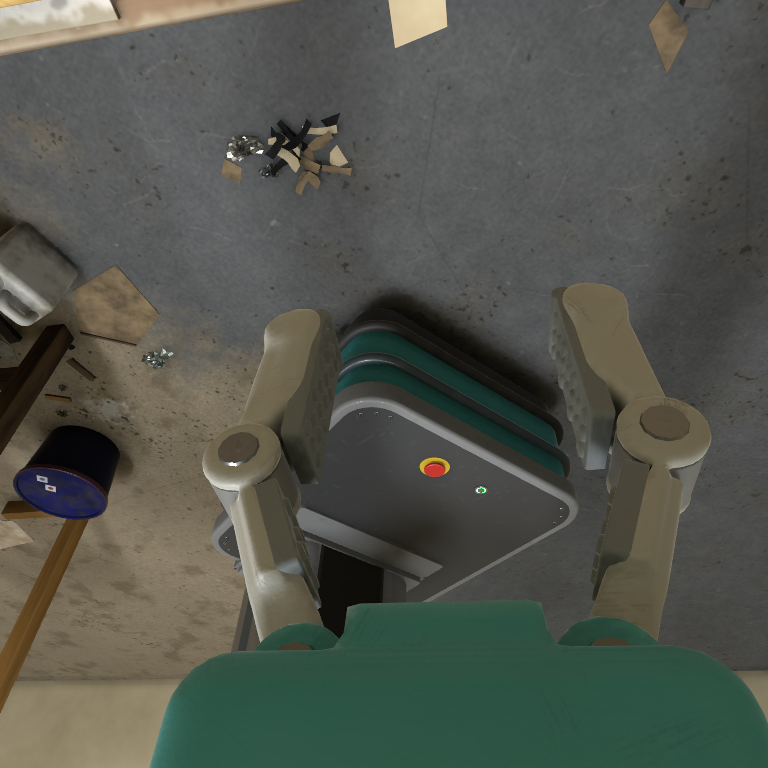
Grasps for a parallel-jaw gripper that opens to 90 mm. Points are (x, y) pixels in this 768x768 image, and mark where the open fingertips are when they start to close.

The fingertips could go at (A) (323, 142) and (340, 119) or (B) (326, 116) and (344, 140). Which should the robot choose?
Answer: B

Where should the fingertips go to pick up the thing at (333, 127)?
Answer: [[320, 120], [343, 141]]

